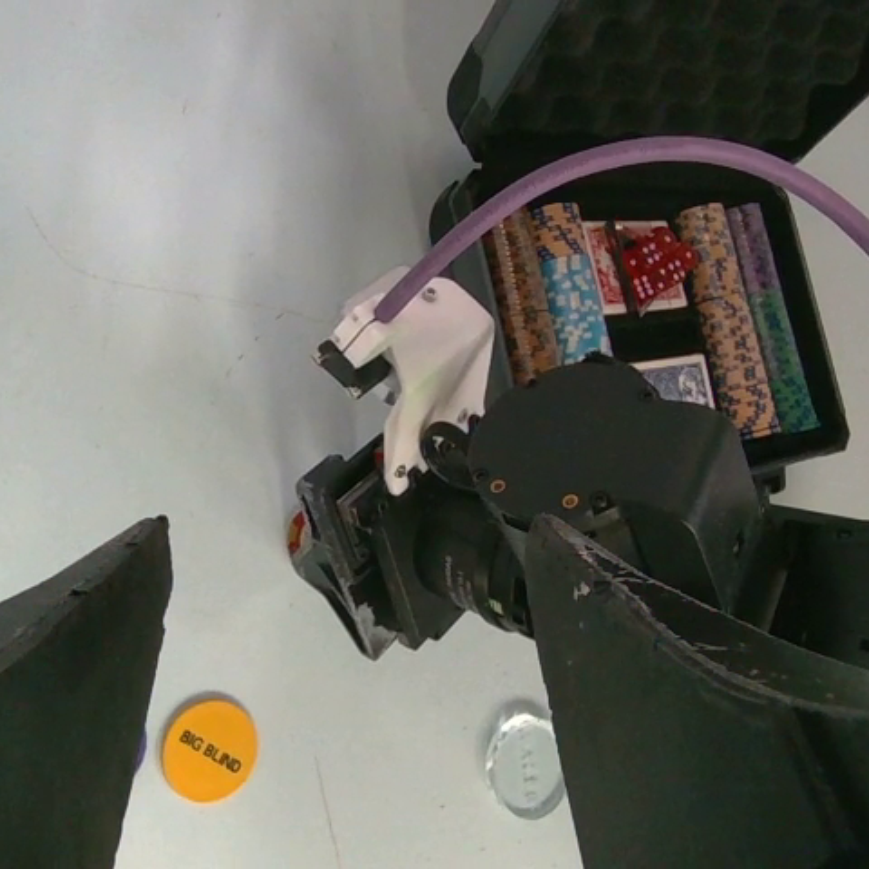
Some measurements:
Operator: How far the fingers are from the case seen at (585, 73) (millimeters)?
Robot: 387 millimeters.
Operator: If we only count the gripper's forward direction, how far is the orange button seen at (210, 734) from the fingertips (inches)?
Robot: 2.0 inches.
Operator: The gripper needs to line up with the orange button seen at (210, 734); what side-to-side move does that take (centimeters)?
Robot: 6.8 centimeters left.
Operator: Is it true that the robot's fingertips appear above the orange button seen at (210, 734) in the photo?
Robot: Yes.
